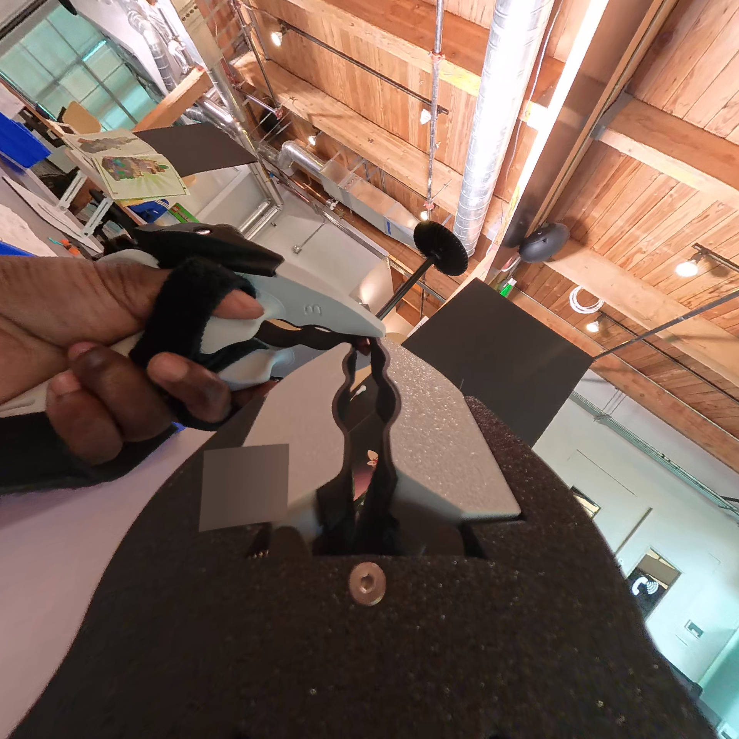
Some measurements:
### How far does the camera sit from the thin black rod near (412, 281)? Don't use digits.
one hundred eighty-nine centimetres

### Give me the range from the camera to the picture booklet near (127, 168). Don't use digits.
eighty-three centimetres

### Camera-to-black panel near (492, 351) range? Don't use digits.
fifty-nine centimetres

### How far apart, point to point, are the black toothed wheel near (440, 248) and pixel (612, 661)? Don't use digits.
two hundred one centimetres

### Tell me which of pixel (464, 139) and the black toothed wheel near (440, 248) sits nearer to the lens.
the black toothed wheel near (440, 248)

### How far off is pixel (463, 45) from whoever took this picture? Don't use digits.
two hundred twenty-two centimetres

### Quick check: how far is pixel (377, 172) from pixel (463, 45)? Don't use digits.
two hundred thirty-six centimetres

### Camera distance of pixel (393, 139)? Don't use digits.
three hundred sixty-eight centimetres

